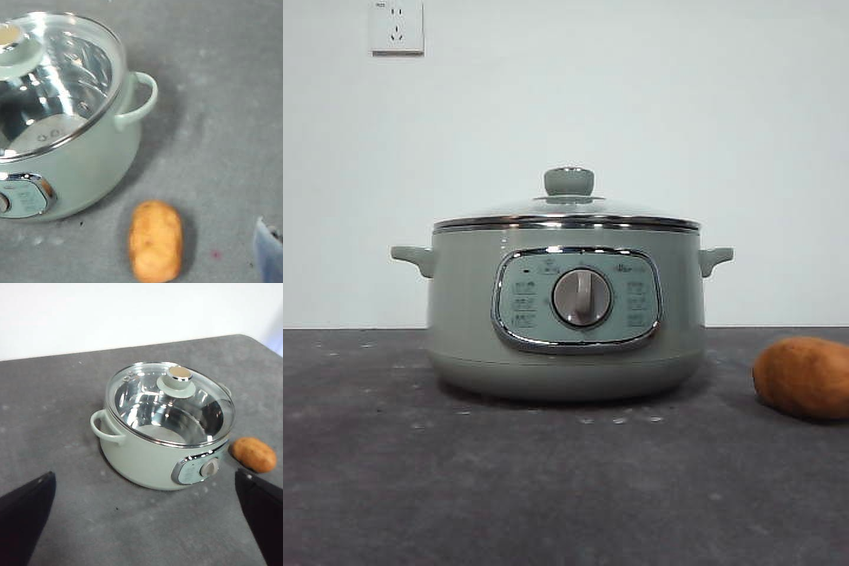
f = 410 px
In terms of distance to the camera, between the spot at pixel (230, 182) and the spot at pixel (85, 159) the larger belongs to the spot at pixel (230, 182).
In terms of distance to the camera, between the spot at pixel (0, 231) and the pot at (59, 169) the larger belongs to the spot at pixel (0, 231).
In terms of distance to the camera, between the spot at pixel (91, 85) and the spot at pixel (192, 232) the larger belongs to the spot at pixel (91, 85).
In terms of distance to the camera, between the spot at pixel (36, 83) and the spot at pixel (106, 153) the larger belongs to the spot at pixel (36, 83).
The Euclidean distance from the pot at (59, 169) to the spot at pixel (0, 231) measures 14.6 centimeters.
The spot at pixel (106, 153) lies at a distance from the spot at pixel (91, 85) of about 13.3 centimeters.
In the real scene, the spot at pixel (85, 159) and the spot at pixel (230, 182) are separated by 18.3 centimeters, point to point.
